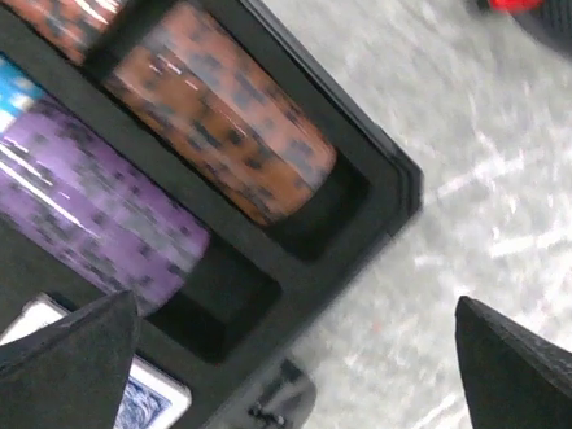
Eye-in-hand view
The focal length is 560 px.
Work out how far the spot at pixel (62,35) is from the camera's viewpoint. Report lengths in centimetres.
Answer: Around 16.7cm.
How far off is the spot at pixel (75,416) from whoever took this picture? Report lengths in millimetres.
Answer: Around 114mm.
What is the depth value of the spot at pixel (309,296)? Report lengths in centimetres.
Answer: Around 21.3cm.
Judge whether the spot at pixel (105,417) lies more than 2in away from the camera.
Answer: Yes.
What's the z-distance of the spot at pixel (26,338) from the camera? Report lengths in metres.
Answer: Around 0.108m.
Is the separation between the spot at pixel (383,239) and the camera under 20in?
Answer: Yes.
